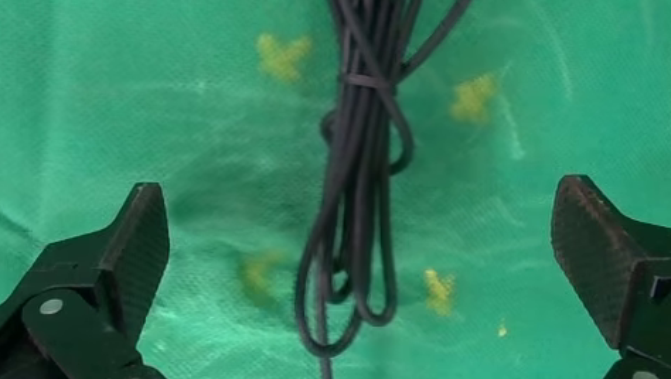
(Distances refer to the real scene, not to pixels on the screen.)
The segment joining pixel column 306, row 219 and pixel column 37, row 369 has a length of 82 mm.
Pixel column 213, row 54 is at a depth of 149 mm.
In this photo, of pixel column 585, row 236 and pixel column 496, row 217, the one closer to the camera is pixel column 585, row 236.
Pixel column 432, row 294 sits 182 mm from the camera.
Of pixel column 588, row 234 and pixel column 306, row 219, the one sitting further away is pixel column 306, row 219.
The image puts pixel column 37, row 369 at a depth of 96 mm.
